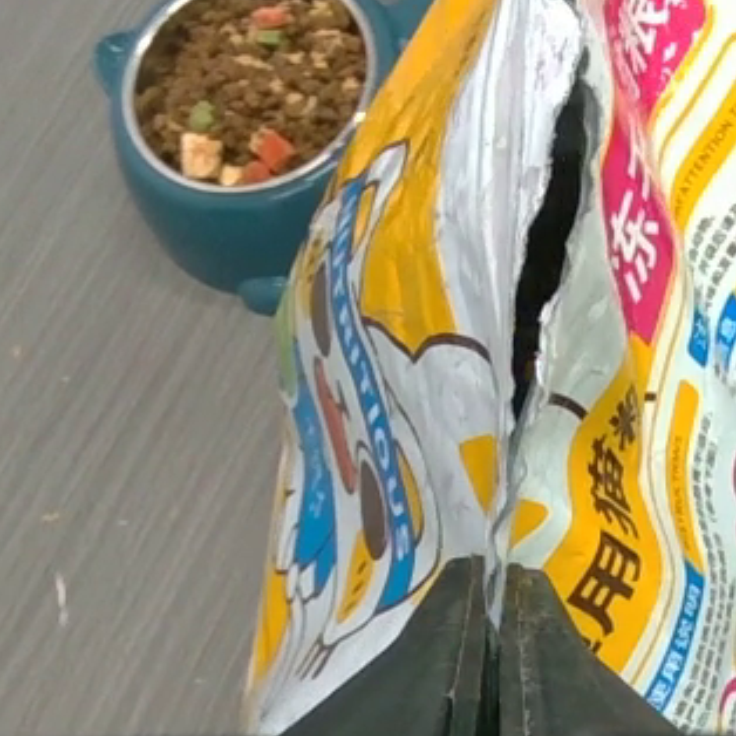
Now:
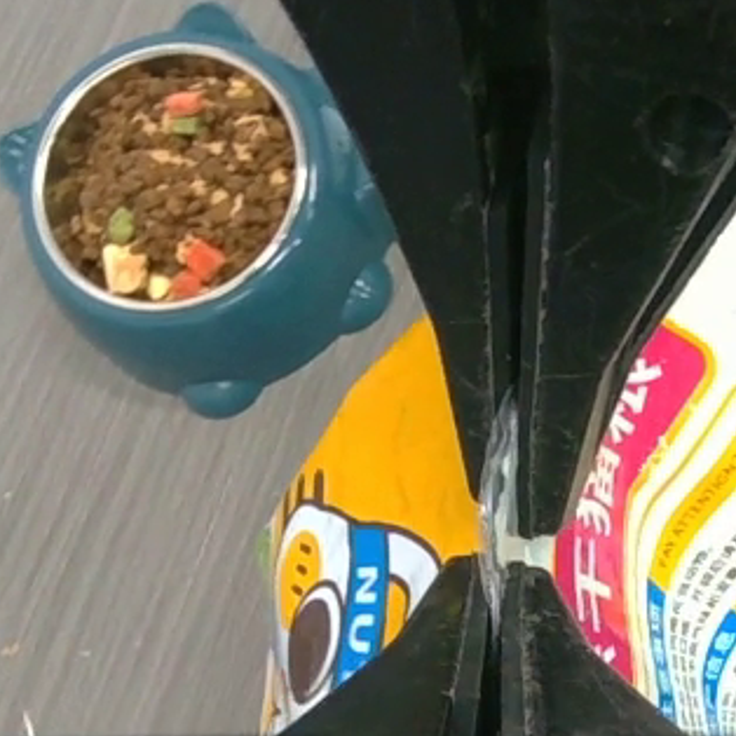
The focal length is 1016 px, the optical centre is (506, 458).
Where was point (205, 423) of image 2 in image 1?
[258, 319]
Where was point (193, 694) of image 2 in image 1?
[222, 563]
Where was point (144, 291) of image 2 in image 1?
[216, 178]
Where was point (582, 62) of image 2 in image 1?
moved
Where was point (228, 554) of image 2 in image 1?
[269, 436]
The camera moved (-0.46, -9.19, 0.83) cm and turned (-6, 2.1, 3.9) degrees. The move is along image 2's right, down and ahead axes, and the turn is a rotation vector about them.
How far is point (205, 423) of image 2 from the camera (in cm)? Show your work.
In image 1: (258, 319)
Lens distortion: small
Without the rotation = (258, 319) rotated by (6, -2.1, -3.9) degrees = (200, 226)
Shift in y = 226 - 423 = -197 px
Pixels from centre = 226 - 458 = -232 px
Depth = (focal length * move down - pixels from centre * move ahead) / shift = (1016 * (-9.19) - (-232) * 0.83) / (-197) = (-9337.04 - (-192.56)) / (-197) = -9144.48 / (-197) = 46.4 cm
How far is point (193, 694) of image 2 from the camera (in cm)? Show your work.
In image 1: (222, 563)
Lens distortion: small
Without the rotation = (222, 563) rotated by (6, -2.1, -3.9) degrees = (188, 477)
Shift in y = 477 - 694 = -217 px
Pixels from centre = 477 - 458 = 19 px
Depth = (focal length * move down - pixels from centre * move ahead) / shift = (1016 * (-9.19) - 19 * 0.83) / (-217) = (-9337.04 - 15.77) / (-217) = -9352.81 / (-217) = 43.1 cm
